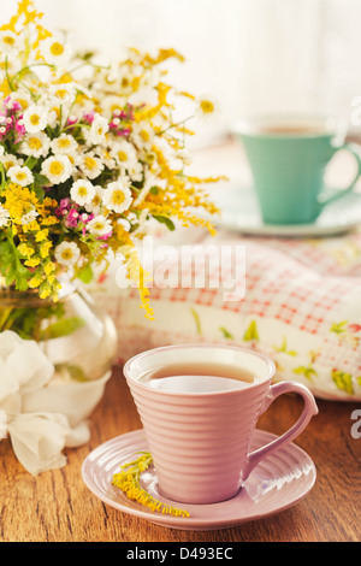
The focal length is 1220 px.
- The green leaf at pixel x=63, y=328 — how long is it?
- Maybe 29 mm.
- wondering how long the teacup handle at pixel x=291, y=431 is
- Roughly 69 mm at its longest.
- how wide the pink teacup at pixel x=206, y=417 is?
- Close to 95 mm.
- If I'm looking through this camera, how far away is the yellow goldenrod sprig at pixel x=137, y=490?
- 737 mm.
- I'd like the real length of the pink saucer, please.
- Around 140 mm long.
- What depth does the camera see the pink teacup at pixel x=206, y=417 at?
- It's 713 mm away.
